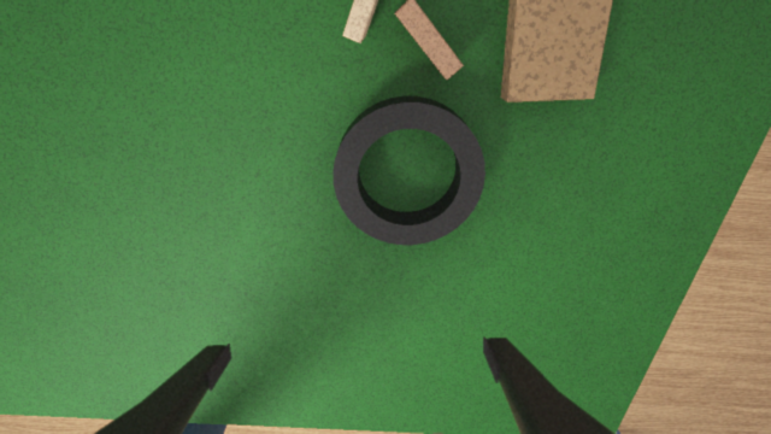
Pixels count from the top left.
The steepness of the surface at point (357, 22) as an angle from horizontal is 0 deg.
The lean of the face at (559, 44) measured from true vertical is 90 deg.
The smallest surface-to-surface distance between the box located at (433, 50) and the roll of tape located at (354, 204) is 1.8 cm.
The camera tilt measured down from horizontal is 63 deg.
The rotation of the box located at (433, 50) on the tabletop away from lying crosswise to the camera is 49 deg.
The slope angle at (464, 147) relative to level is 0 deg.
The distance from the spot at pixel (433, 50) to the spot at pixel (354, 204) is 12.1 cm.
